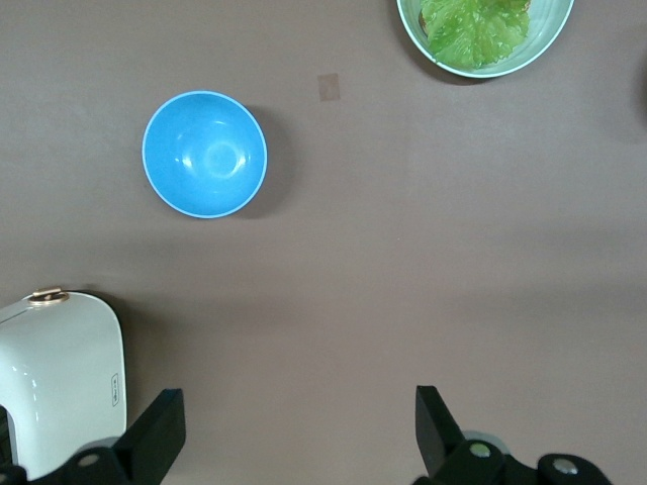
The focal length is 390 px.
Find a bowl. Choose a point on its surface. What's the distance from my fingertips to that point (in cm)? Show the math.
Where the fingertips would meet: at (302, 394), depth ≈ 16.4 cm
Bowl: at (203, 147), depth ≈ 46.5 cm
Ahead = object depth - fingertip depth = 46.5 - 16.4 = 30.1 cm
Right of the fingertips ≈ -13.6 cm
Down from the fingertips ≈ -18.1 cm
Total distance = √(ahead² + right² + down²) = √(30.1² + (-13.6)² + (-18.1)²) = 37.7 cm
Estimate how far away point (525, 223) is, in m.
0.493
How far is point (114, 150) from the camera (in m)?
0.473
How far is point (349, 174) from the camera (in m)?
0.481
